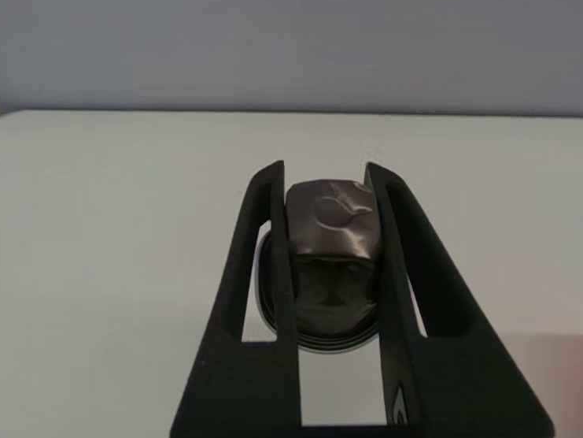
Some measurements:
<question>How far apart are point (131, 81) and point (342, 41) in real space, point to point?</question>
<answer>Roughly 104 millimetres.</answer>
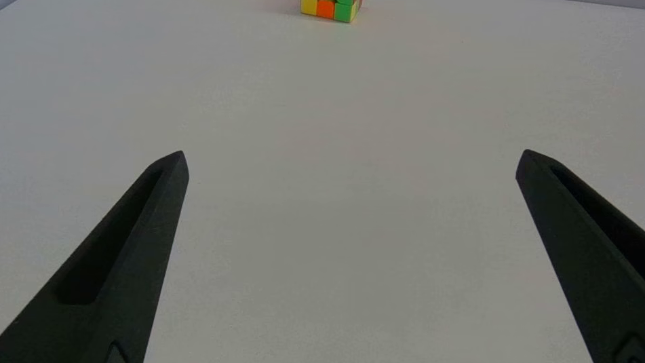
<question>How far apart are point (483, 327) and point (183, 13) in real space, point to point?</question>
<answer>Roughly 420 millimetres.</answer>
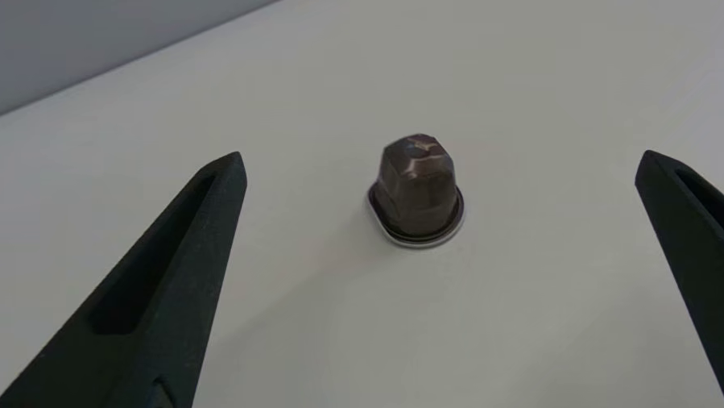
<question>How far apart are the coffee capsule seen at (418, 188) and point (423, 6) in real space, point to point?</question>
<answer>Roughly 171 millimetres.</answer>
